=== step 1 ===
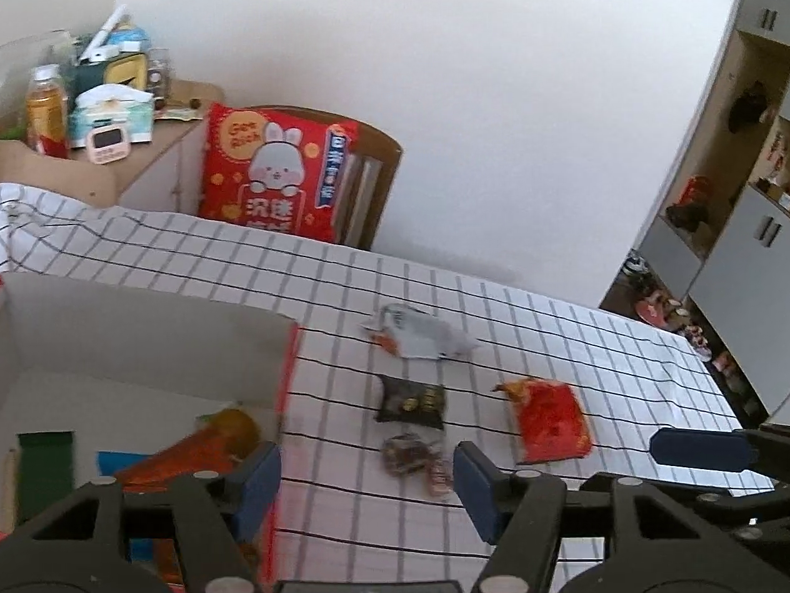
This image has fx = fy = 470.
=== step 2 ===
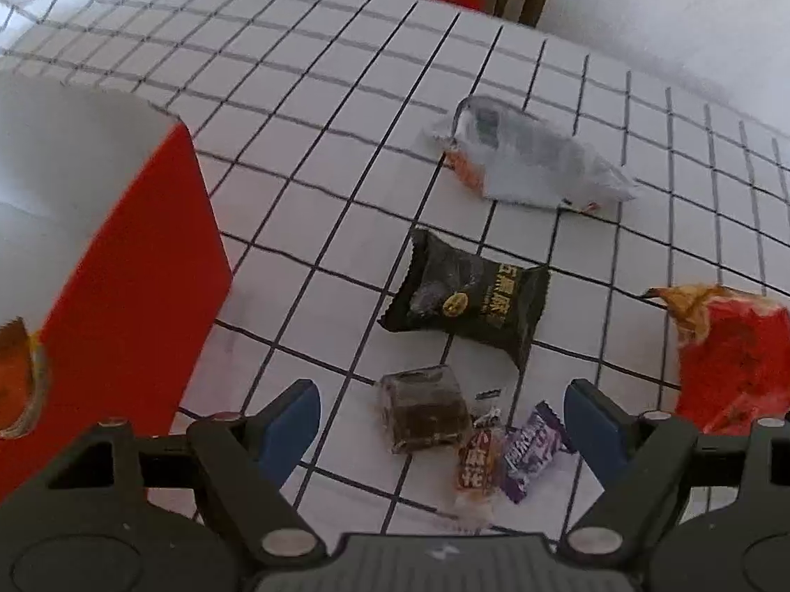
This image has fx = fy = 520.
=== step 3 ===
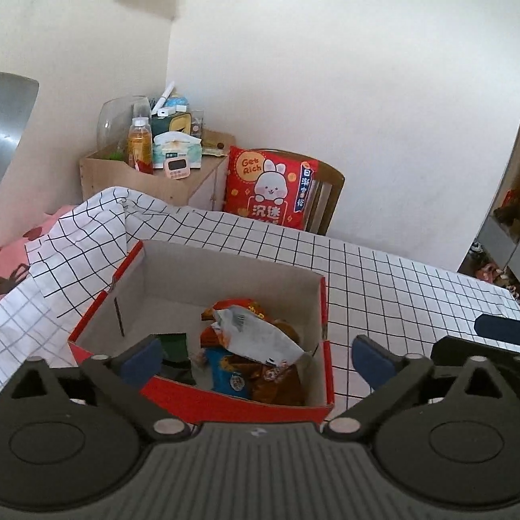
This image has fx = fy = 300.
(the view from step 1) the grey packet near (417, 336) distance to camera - 520 mm
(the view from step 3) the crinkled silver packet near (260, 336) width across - 50 mm
